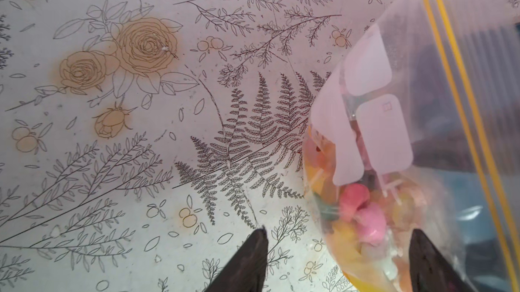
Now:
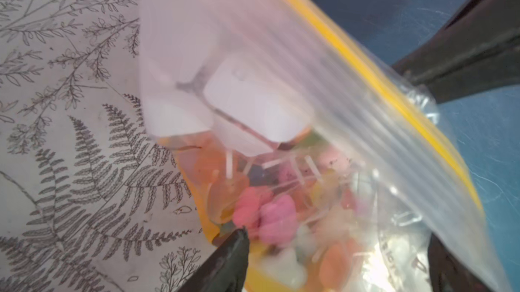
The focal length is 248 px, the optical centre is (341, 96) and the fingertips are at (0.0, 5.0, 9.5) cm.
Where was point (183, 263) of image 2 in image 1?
[296, 218]
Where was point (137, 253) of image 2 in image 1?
[270, 195]
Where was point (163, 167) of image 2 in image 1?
[304, 140]
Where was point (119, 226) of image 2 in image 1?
[266, 169]
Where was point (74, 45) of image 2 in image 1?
[276, 20]
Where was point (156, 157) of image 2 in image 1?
[302, 130]
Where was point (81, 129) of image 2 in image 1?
[263, 86]
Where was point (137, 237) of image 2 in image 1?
[274, 183]
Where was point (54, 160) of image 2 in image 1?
[241, 100]
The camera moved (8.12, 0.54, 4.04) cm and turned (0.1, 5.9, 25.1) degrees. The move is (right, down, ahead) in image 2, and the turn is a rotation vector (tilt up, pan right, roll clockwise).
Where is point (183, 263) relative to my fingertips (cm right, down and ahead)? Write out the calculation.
Match in image 1: (296, 218)
Lens distortion: small
With the camera's turn undone = (296, 218) rotated by (-0.1, -5.9, -25.1) degrees = (327, 233)
Parallax in x = 327 − 183 = 144 px
Pixels from centre = 327 − 341 = -14 px
Depth = (focal length × move right − pixels from centre × move ahead) ÷ parallax = (248 × 8.12 − (-14) × 4.04) ÷ 144 = (2013.76 − (-56.56)) ÷ 144 = 2070.32 ÷ 144 = 14.4 cm
Right of the camera ≈ -9.2 cm
Down from the camera ≈ 9.0 cm
From the fingertips = (right, down, depth) − fingertips = (-9.2, 9.0, 14.4) − (0.0, 5.0, 9.5) = (-9.2, 4.0, 4.9) cm
Between the fingers? no
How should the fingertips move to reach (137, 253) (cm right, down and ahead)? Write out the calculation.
Match in image 1: (270, 195)
Lens distortion: small
With the camera's turn undone = (270, 195) rotated by (-0.1, -5.9, -25.1) degrees = (293, 225)
Parallax in x = 293 − 137 = 156 px
Pixels from centre = 293 − 341 = -48 px
Depth = (focal length × move right − pixels from centre × move ahead) ÷ parallax = (248 × 8.12 − (-48) × 4.04) ÷ 156 = (2013.76 − (-193.92)) ÷ 156 = 2207.68 ÷ 156 = 14.2 cm
Right of the camera ≈ -11.7 cm
Down from the camera ≈ 8.5 cm
From the fingertips = (right, down, depth) − fingertips = (-11.7, 8.5, 14.2) − (0.0, 5.0, 9.5) = (-11.7, 3.5, 4.7) cm
Between the fingers? no
